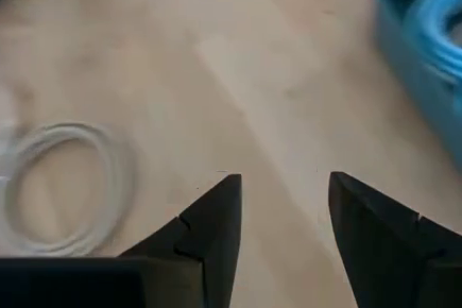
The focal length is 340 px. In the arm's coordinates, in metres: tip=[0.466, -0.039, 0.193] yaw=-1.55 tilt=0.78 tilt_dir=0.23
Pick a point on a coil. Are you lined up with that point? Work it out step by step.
Coil: at (60, 184)
Where the gripper would land, going straight down: (311, 238)
Error right in the picture ≈ -0.234 m
Error up in the picture ≈ 0.052 m
Picture right, in the arm's axes = (cos(yaw), sin(yaw)) = (cos(-1.55), sin(-1.55)) = (0.021, -1.000)
Picture up, in the arm's axes = (-sin(yaw), cos(yaw)) = (1.000, 0.021)
Move = error right * picture right + error up * picture up = -0.234 * (0.021, -1.000) + 0.052 * (1.000, 0.021) = (0.047, 0.235) m
Goal = tip + move = (0.466, -0.039) + (0.047, 0.235) = (0.513, 0.196) m
Distance to move = sqrt(0.047^2 + 0.235^2) = 0.240 m
Lined up (within 0.02 m)? 0.240 >= 0.02, so no
